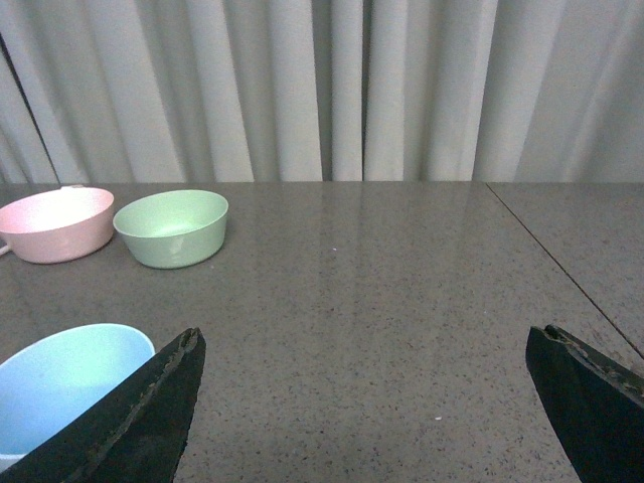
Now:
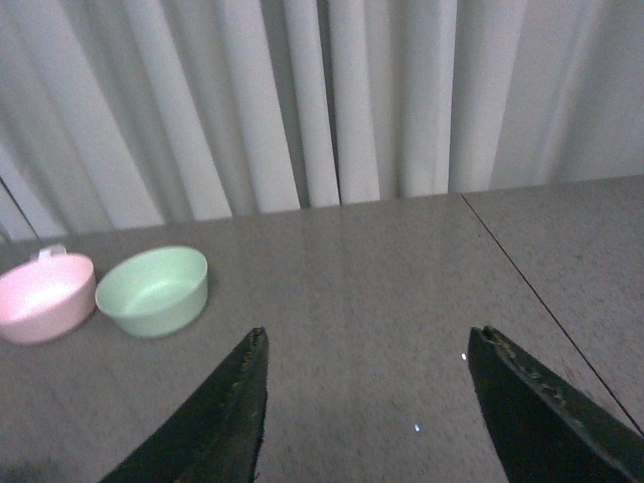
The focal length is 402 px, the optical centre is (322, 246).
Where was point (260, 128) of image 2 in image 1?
[293, 90]
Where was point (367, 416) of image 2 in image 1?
[382, 351]
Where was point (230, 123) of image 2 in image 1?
[265, 84]
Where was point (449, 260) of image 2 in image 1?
[471, 233]
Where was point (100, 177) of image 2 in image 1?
[129, 126]
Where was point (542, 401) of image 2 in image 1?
on the gripper
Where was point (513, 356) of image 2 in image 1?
on the gripper
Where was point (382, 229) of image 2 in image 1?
[404, 204]
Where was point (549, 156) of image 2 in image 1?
[578, 152]
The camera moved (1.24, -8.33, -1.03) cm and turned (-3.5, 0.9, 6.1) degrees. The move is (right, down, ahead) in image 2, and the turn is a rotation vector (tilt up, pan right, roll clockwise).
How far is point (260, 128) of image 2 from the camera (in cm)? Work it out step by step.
In image 1: (293, 90)
Lens distortion: small
With the camera's turn undone = (293, 90) rotated by (3.5, -0.9, -6.1) degrees = (268, 65)
Disparity in y = 65 - 128 = -63 px
Pixels from centre = 65 - 246 = -181 px
Depth = (focal length * move down - pixels from centre * move ahead) / disparity = (402 * (-8.33) - (-181) * (-1.03)) / (-63) = (-3348.66 - 186.43) / (-63) = -3535.09 / (-63) = 56.1 cm
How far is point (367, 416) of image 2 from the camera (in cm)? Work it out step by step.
In image 1: (382, 351)
Lens distortion: small
With the camera's turn undone = (382, 351) rotated by (3.5, -0.9, -6.1) degrees = (384, 318)
Disparity in y = 318 - 416 = -98 px
Pixels from centre = 318 - 246 = 72 px
Depth = (focal length * move down - pixels from centre * move ahead) / disparity = (402 * (-8.33) - 72 * (-1.03)) / (-98) = (-3348.66 - (-74.16)) / (-98) = -3274.5 / (-98) = 33.4 cm
